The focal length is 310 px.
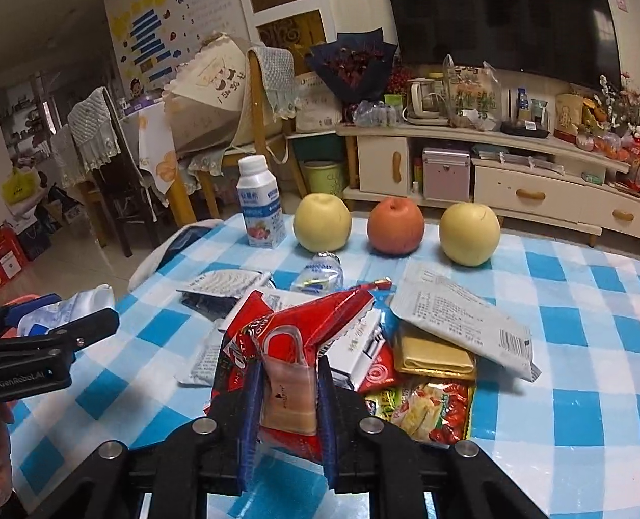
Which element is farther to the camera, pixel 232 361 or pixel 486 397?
pixel 486 397

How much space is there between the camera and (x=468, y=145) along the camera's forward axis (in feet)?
4.06

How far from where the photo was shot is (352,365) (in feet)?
0.58

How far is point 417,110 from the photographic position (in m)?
1.23

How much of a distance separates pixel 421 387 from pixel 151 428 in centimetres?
22.5

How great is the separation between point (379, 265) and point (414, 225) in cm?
6.6

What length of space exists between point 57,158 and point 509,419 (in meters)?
2.30

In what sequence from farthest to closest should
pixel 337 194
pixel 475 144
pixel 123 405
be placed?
pixel 337 194 → pixel 475 144 → pixel 123 405

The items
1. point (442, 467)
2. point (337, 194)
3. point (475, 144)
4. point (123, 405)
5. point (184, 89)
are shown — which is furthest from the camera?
point (337, 194)

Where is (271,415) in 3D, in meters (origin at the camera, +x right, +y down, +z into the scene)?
(-0.018, 0.062, 0.112)

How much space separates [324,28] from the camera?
1364 millimetres

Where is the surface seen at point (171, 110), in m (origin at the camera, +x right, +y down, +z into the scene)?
(-0.644, -0.695, 1.183)

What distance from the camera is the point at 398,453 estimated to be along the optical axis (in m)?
0.06

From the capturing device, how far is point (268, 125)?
1414 millimetres

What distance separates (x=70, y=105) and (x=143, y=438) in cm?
515.6

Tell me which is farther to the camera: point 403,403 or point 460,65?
point 460,65

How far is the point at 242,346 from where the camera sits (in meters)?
0.13

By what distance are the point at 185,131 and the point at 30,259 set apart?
229.9 centimetres

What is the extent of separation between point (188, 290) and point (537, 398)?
385 millimetres

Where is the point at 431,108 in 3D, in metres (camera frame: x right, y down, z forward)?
(0.521, -0.696, 1.247)

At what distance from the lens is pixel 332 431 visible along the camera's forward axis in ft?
0.24

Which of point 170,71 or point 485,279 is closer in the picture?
point 485,279

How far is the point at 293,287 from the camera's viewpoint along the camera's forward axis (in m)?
0.35
